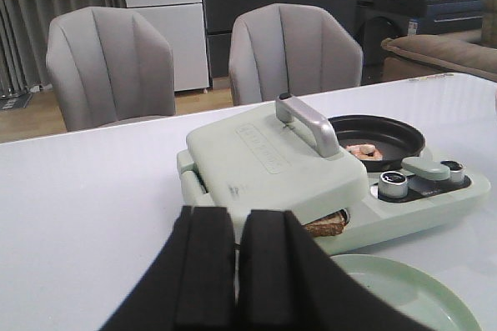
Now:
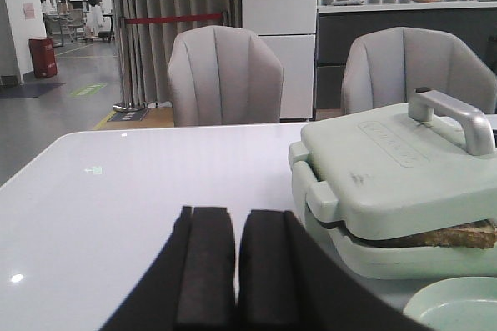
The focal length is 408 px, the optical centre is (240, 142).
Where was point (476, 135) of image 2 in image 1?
[324, 140]
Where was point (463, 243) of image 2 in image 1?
[319, 234]
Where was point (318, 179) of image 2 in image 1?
[204, 189]
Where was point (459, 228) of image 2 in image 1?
[315, 222]
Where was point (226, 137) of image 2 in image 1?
[118, 140]
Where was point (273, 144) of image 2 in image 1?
[165, 142]
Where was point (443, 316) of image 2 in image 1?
hidden
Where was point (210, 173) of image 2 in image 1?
[104, 184]
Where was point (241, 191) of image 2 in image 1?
[137, 199]
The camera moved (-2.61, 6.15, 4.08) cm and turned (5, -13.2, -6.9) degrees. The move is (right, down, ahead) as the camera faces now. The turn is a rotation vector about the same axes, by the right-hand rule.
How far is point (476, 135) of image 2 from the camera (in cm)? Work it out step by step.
Same point in image 1: (324, 140)
Lens distortion: small
Corrected for the turn = (324, 140) rotated by (-5, 13.2, 6.9) degrees = (427, 194)
Shift in y = 194 - 135 = 59 px
Pixels from centre = 194 - 142 = 52 px
Depth = (focal length × move down - pixels from centre × move ahead) / shift = (408 × 6.15 - 52 × 4.08) / 59 = (2509.2 - 212.16) / 59 = 2297.04 / 59 = 38.9 cm
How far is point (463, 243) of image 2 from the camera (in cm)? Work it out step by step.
Same point in image 1: (319, 234)
Lens distortion: small
Corrected for the turn = (319, 234) rotated by (-5, 13.2, 6.9) degrees = (411, 297)
Shift in y = 297 - 243 = 54 px
Pixels from centre = 297 - 142 = 155 px
Depth = (focal length × move down - pixels from centre × move ahead) / shift = (408 × 6.15 - 155 × 4.08) / 54 = (2509.2 - 632.4) / 54 = 1876.8 / 54 = 34.8 cm
